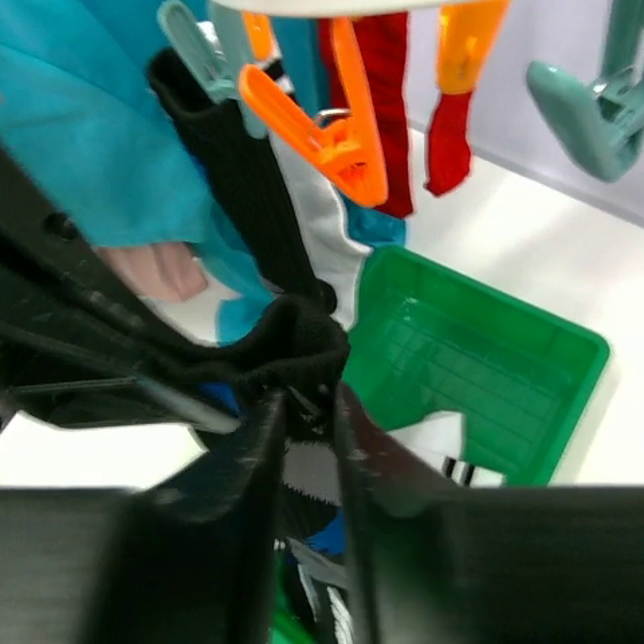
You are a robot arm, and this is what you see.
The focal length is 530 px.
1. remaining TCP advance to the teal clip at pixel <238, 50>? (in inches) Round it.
about 5 inches
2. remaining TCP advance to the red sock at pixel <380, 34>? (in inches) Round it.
about 11 inches
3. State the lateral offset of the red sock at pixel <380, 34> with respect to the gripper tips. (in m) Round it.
right: 0.05 metres
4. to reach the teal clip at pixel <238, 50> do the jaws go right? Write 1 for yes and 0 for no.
0
